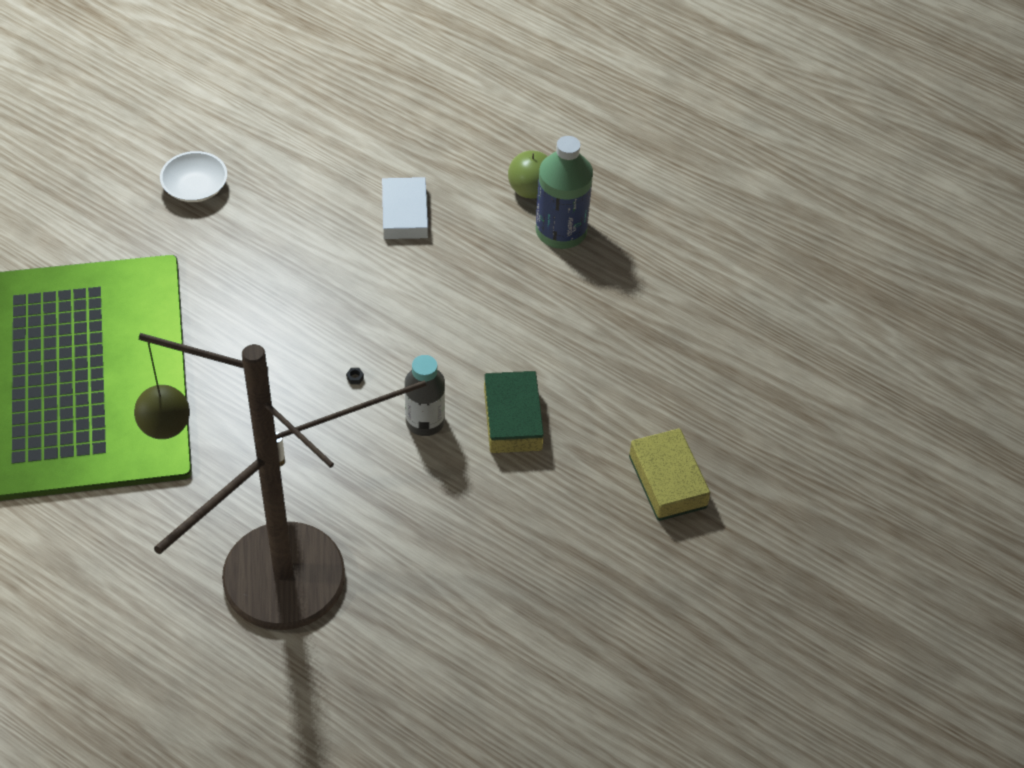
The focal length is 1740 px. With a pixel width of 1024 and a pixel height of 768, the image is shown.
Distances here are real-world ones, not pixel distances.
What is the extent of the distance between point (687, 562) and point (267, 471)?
0.53 meters

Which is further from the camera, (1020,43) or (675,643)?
(1020,43)

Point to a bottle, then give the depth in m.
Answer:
(426, 399), 2.077 m

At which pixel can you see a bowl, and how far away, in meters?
(193, 176), 2.380 meters

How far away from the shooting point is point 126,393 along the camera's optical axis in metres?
2.15

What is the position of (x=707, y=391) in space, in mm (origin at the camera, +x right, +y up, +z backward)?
(247, -9, -2194)

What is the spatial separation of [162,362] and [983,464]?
3.368 feet

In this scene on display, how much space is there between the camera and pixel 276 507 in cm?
187.1

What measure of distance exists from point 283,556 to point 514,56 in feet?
3.08

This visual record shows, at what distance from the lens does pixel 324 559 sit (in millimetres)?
2011

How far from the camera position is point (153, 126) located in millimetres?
2440

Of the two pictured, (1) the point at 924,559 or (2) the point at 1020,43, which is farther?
(2) the point at 1020,43

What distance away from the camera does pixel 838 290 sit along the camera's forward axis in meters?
2.30

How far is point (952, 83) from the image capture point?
2.55 m

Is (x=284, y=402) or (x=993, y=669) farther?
(x=284, y=402)

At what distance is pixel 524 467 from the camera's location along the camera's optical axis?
211.4 cm

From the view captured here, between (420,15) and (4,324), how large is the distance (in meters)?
0.80

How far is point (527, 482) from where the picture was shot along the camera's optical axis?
2101mm

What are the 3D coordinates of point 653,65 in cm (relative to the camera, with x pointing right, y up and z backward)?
(20.8, 46.7, -255.0)
